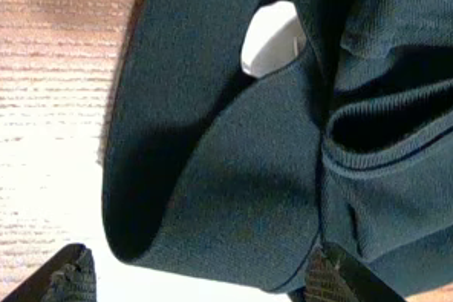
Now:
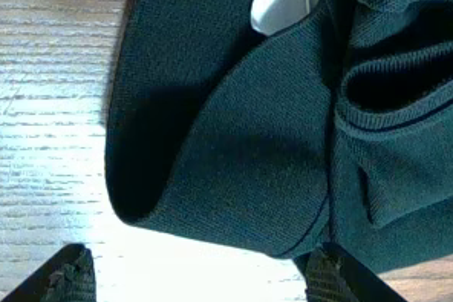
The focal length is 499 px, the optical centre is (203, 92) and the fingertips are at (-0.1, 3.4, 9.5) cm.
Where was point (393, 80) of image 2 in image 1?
[377, 122]
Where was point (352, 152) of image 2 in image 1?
[341, 189]
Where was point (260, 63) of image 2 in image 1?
[251, 104]
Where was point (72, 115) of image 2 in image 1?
[70, 155]
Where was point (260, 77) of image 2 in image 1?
[251, 117]
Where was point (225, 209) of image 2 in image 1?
[219, 247]
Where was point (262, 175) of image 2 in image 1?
[254, 213]
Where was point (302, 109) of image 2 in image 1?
[292, 147]
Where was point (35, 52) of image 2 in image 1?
[34, 96]
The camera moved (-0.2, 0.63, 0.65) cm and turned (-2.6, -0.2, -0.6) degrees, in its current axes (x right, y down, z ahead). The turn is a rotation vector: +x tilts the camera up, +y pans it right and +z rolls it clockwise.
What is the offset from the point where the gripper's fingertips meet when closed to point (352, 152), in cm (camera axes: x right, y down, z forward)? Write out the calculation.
Same point in image 1: (341, 189)
Lens distortion: small
Without the rotation = (341, 189) rotated by (2.6, 0.2, 0.6) degrees = (341, 167)
Parallax in y = 167 - 152 = 15 px
Pixels from centre = 167 - 92 = 75 px
Depth = (focal length * move down - pixels from centre * move ahead) / parallax = (499 * 0.63 - 75 * 0.65) / 15 = (314.37 - 48.75) / 15 = 265.62 / 15 = 17.7 cm
Right of the camera = (x - centre x) * depth / focal length = (352 - 203) * 17.7 / 499 = 5.3 cm
Down from the camera = (y - centre y) * depth / focal length = (152 - 92) * 17.7 / 499 = 2.1 cm
From the fingertips = (right, down, depth) - fingertips = (5.3, 2.1, 17.7) - (-0.1, 3.4, 9.5) = (5.4, -1.3, 8.2) cm
Between the fingers? no
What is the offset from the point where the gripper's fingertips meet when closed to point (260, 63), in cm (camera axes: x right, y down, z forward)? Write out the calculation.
Same point in image 1: (251, 104)
Lens distortion: small
Without the rotation = (251, 104) rotated by (2.6, 0.2, 0.6) degrees = (253, 82)
Parallax in y = 82 - 63 = 19 px
Pixels from centre = 82 - 92 = -10 px
Depth = (focal length * move down - pixels from centre * move ahead) / parallax = (499 * 0.63 - (-10) * 0.65) / 19 = (314.37 - (-6.5)) / 19 = 320.87 / 19 = 16.9 cm
Right of the camera = (x - centre x) * depth / focal length = (260 - 203) * 16.9 / 499 = 1.9 cm
Down from the camera = (y - centre y) * depth / focal length = (63 - 92) * 16.9 / 499 = -1.0 cm
From the fingertips = (right, down, depth) - fingertips = (1.9, -1.0, 16.9) - (-0.1, 3.4, 9.5) = (2.0, -4.4, 7.4) cm
Between the fingers? no
